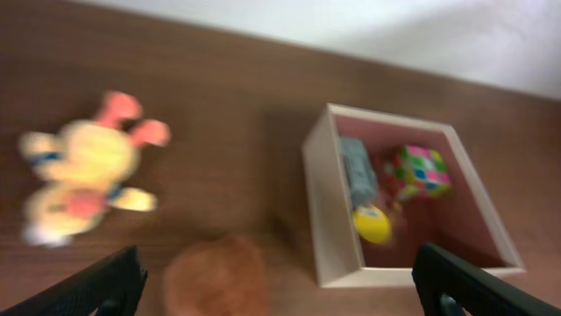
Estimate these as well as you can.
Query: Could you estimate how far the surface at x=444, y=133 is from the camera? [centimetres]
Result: 39.7 centimetres
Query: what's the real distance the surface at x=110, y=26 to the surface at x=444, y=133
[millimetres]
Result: 530 millimetres
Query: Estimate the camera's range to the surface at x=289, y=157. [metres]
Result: 0.402 metres
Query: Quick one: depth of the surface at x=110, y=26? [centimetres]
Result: 44.5 centimetres
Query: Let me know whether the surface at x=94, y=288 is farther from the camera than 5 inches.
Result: No
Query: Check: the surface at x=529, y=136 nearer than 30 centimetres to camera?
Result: No
